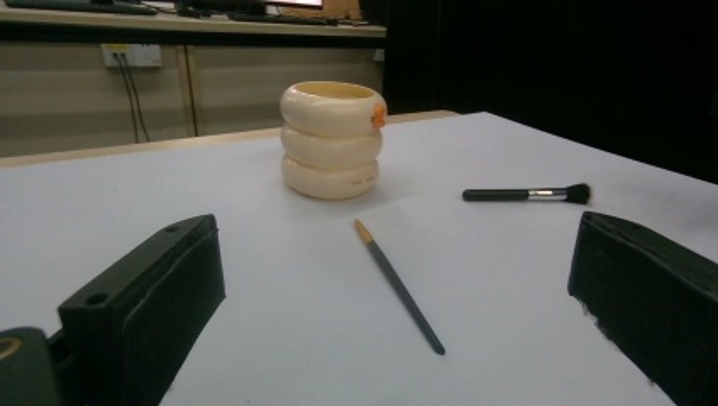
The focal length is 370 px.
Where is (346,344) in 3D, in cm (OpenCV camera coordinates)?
(-0.8, 8.2, 21.3)

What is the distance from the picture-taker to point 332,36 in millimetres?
1279

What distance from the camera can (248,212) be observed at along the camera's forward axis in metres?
0.333

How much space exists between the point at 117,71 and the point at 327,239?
4.252 feet

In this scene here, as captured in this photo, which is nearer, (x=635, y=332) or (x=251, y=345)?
(x=635, y=332)

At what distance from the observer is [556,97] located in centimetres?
113.2

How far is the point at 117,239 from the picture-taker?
282mm

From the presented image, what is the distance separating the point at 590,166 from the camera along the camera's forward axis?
515 mm

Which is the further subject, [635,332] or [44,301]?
[44,301]

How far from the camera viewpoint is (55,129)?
3.863 ft

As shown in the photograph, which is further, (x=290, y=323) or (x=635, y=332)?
(x=290, y=323)

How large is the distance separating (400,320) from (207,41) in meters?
1.055

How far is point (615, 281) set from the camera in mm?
77

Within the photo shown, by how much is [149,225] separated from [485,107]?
52.41 inches

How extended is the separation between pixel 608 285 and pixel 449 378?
143mm

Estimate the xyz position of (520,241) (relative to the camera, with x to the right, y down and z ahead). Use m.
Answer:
(0.145, 0.034, 0.329)

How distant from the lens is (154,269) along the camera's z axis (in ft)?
0.218

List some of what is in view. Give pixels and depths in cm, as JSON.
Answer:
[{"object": "paintbrush", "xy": [398, 285], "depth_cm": 25.8}]
